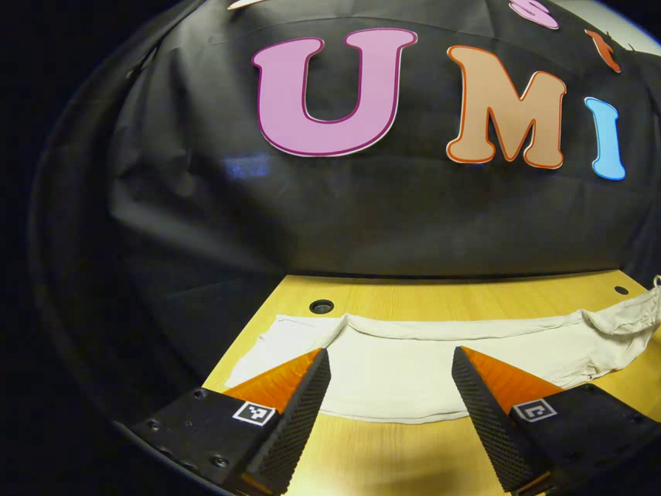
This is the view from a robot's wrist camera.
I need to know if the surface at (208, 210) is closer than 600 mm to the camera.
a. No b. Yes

b.

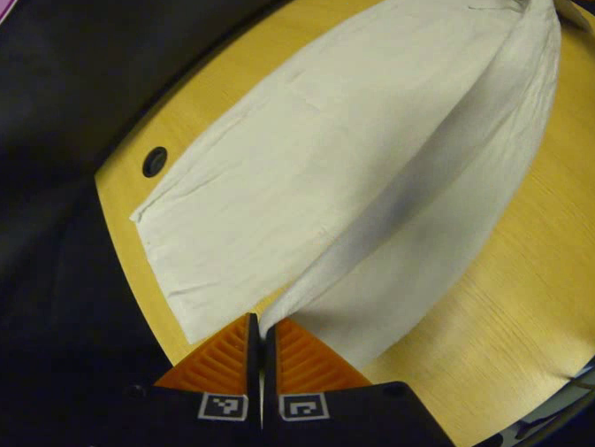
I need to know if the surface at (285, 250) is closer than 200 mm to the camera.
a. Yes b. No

b.

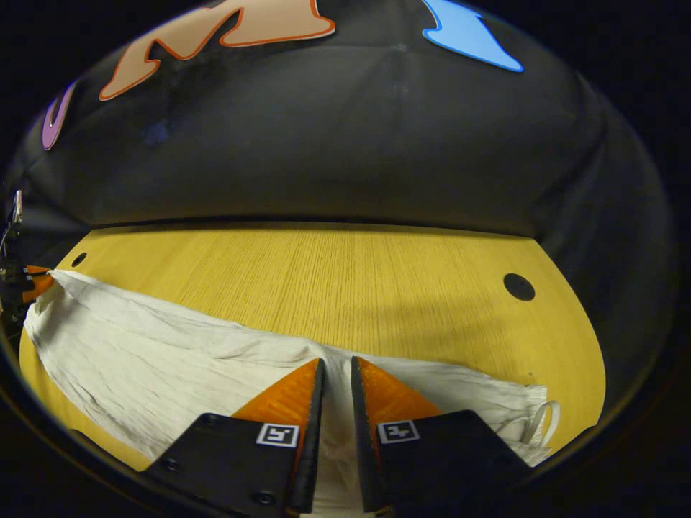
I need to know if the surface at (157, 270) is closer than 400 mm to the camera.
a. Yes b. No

a.

